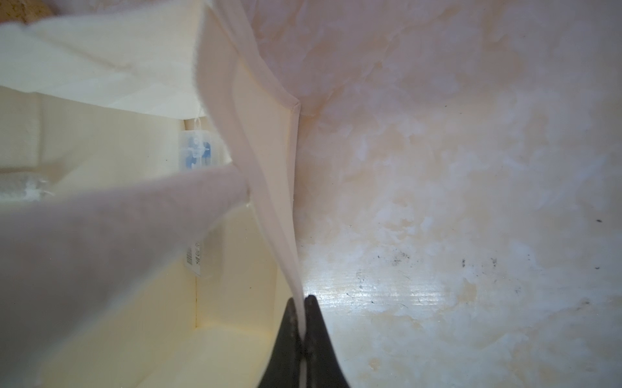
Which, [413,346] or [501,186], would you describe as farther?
[413,346]

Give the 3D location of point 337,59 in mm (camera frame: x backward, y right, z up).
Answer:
(-204, 31, 112)

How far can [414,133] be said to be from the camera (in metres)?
0.19

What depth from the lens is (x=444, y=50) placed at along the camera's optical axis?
0.18m

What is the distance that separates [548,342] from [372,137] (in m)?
0.22

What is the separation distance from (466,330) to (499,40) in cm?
23.0

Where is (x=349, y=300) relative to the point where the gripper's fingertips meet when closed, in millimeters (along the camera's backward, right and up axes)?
(-127, 46, -58)

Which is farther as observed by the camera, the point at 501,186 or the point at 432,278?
the point at 432,278

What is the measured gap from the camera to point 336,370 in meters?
0.06

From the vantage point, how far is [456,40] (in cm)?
17.8

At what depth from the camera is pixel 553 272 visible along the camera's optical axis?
6.94 inches

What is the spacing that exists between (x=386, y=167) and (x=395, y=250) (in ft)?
0.24

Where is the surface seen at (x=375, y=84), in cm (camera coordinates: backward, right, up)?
(-19.7, 6.5, 8.7)

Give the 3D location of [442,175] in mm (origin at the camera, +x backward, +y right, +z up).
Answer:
(-190, 121, 10)

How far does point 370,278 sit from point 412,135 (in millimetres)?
132

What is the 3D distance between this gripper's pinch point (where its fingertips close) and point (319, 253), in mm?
132

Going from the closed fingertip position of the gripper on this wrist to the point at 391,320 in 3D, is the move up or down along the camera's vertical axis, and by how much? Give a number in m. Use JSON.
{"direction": "down", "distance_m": 0.071}

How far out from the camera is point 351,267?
0.718ft

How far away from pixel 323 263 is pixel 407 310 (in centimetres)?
8.9

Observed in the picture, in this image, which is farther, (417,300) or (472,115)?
(417,300)

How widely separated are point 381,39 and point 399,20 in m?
0.02

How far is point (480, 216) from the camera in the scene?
186mm

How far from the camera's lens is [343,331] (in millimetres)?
227

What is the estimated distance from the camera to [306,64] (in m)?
0.21

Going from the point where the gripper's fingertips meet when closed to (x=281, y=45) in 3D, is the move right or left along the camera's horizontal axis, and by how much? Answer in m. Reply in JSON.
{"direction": "left", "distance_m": 0.023}
